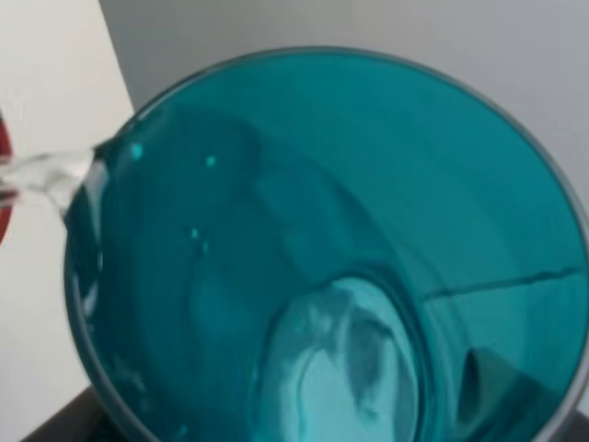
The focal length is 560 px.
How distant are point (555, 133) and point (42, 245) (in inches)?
12.27

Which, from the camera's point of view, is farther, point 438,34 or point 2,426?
point 438,34

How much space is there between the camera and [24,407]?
0.233 meters

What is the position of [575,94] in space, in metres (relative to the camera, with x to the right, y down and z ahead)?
(0.175, -0.080, 0.355)

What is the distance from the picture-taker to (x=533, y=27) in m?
0.347

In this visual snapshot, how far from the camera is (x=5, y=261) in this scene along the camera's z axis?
236 mm

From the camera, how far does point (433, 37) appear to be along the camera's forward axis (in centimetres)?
36.5

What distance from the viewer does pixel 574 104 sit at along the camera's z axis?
14.05 inches

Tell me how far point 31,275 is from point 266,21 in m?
0.232

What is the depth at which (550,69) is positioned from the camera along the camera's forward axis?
13.92 inches

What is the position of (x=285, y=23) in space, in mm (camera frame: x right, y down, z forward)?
(-7, -134, 382)

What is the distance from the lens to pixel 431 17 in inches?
14.20

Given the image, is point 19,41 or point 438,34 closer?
point 19,41

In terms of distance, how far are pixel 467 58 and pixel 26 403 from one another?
0.315 metres

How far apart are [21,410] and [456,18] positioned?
321 mm

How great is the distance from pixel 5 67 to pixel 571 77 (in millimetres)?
317

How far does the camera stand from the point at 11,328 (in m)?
0.234

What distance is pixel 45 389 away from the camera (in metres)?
0.242

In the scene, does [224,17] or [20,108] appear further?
[224,17]

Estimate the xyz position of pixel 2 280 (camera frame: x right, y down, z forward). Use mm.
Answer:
(-121, 24, 233)

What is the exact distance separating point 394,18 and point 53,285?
0.850 ft
